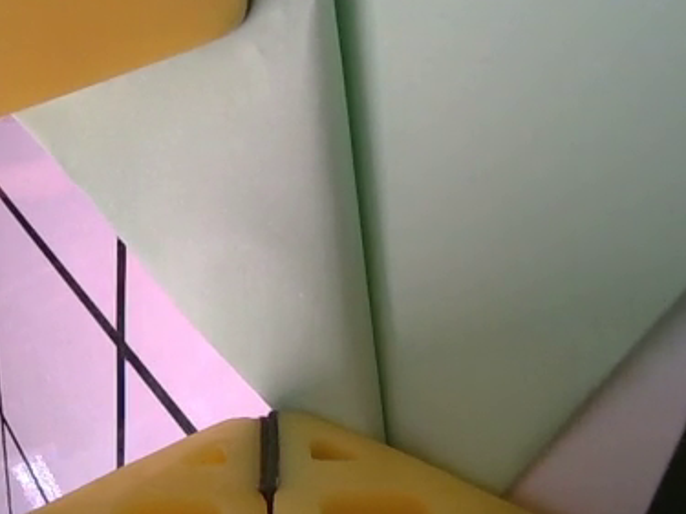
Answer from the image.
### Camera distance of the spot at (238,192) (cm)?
9.2 cm

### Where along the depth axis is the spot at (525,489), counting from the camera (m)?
0.074 m

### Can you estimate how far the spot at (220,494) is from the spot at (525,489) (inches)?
1.2 in

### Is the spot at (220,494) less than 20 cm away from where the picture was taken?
Yes

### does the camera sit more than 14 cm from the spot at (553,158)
No

